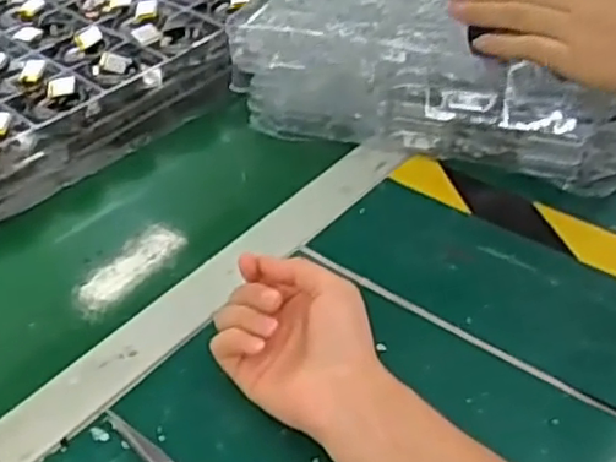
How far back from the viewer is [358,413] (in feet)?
1.291

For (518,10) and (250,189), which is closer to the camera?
(518,10)

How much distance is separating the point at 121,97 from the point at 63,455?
0.343m

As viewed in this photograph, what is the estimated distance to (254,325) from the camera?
433 millimetres

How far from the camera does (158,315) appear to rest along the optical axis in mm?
500

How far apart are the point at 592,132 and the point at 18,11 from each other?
1.782 ft

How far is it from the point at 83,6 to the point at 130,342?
0.421 m

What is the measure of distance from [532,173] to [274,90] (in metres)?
0.214

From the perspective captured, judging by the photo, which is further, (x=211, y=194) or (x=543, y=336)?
(x=211, y=194)

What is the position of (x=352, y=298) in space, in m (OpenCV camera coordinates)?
(0.022, 0.036, 0.425)

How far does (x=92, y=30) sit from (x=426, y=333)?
44.0cm

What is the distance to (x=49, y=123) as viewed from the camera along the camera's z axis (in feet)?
1.992

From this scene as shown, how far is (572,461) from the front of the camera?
43.1cm

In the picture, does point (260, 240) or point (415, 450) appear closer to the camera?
point (415, 450)

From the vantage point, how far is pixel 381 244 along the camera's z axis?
0.554 metres

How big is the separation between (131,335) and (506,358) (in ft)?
0.753

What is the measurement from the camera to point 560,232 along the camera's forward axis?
567 millimetres

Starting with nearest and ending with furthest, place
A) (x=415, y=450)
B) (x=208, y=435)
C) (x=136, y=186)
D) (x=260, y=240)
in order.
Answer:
(x=415, y=450) < (x=208, y=435) < (x=260, y=240) < (x=136, y=186)

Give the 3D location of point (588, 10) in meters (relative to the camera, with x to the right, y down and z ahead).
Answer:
(0.179, -0.143, 0.539)

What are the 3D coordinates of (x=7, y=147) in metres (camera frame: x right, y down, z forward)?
(-0.237, -0.066, 0.588)

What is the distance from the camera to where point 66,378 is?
0.466 metres

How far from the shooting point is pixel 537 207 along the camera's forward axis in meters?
0.587

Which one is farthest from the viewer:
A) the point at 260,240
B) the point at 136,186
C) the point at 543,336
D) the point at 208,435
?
the point at 136,186
